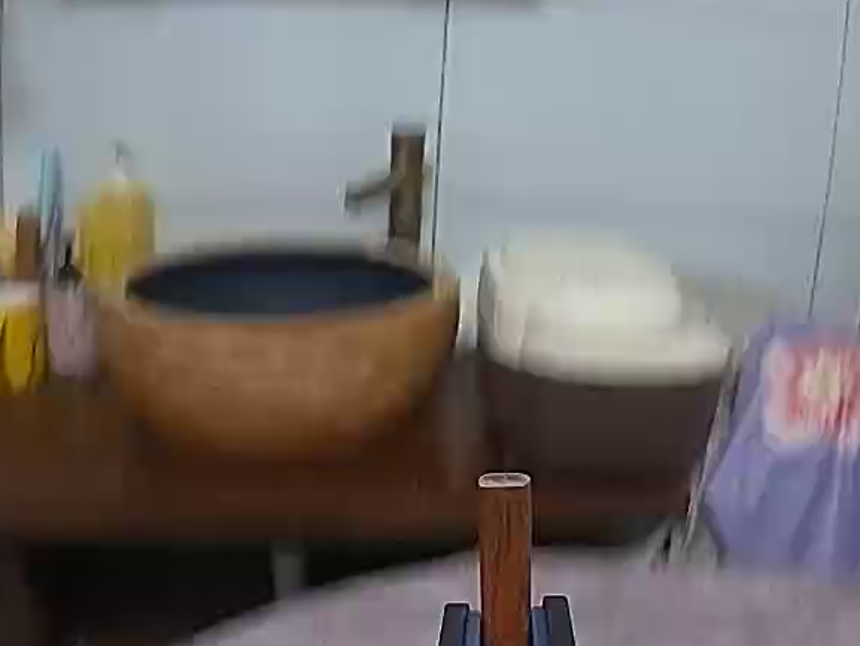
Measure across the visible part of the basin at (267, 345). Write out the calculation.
Physical span ≈ 34.6 cm
Edges: (103, 351), (450, 351)
Span in pixels = 450 - 103 = 347 px
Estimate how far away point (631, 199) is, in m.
1.263
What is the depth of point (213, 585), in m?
1.079
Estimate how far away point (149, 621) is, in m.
1.005
